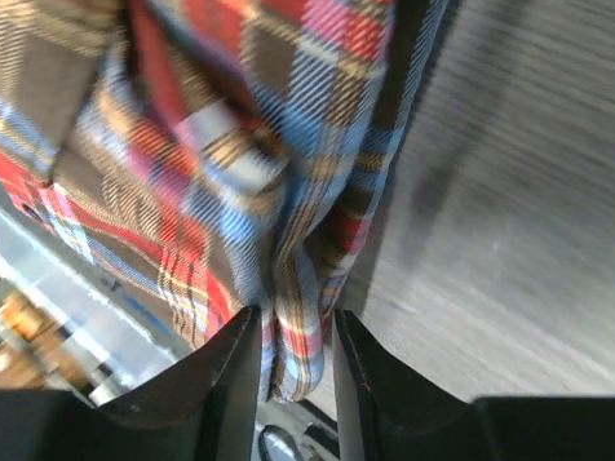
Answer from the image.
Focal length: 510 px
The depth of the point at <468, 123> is 11.2 centimetres.
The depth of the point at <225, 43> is 9.9 centimetres.
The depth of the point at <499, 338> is 15.3 centimetres.
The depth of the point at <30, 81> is 12.1 centimetres.
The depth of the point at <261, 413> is 39.1 centimetres.
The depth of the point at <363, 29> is 8.3 centimetres.
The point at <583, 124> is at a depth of 9.6 centimetres.
